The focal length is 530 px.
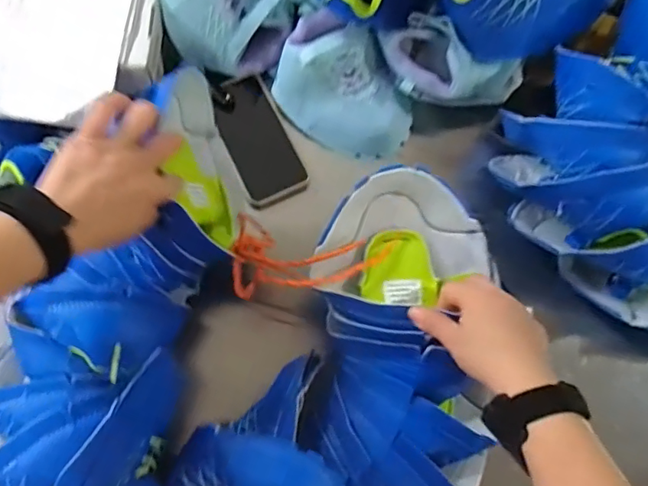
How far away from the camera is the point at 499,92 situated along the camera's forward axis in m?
0.66

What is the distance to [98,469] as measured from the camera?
38.3cm

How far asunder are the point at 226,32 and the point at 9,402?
45.4 cm

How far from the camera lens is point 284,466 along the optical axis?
0.41 metres

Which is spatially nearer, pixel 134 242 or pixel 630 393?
pixel 134 242

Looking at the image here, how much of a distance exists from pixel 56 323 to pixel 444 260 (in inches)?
14.17

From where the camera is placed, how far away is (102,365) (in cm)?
43.6

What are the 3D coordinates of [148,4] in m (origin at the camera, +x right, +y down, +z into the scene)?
(-0.192, -0.259, 0.573)

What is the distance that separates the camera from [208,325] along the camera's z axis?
622mm

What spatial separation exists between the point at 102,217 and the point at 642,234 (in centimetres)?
47.7

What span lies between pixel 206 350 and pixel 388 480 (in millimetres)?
269

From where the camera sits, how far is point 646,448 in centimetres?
58.7

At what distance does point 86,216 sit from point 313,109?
348 mm

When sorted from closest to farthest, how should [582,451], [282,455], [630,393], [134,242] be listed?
[582,451]
[282,455]
[134,242]
[630,393]

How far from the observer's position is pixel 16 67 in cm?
53.9

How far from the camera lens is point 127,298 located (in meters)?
0.46

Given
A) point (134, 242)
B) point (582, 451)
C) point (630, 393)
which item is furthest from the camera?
point (630, 393)

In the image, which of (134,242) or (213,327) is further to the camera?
(213,327)

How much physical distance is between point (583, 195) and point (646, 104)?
0.324 feet

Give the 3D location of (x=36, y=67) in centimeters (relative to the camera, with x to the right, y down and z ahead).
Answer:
(-30.5, -18.6, 54.0)

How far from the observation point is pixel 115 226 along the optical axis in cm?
37.0

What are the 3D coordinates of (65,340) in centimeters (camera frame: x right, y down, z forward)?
(-23.0, 8.6, 44.0)

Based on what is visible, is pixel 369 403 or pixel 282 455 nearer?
pixel 282 455
